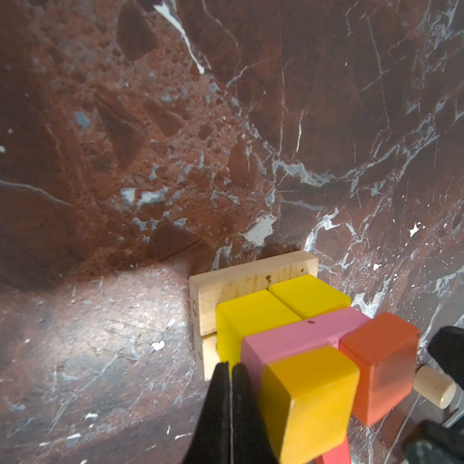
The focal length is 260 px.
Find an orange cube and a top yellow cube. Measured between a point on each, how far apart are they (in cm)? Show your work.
Orange cube: pixel (381, 345), depth ≈ 9.7 cm
Top yellow cube: pixel (253, 313), depth ≈ 11.9 cm
Gap in the image plane ≈ 4.6 cm
Depth gap = 11.9 - 9.7 = 2.2 cm
Total distance = √(gap in the image plane² + depth gap²) = √(4.6² + 2.2²) = 5.1 cm
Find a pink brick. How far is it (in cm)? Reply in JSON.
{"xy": [265, 347], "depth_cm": 9.5}
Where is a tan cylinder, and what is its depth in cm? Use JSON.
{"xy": [433, 385], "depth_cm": 28.0}
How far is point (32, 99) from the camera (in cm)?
8.9
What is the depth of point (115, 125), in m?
0.10
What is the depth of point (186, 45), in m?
0.11
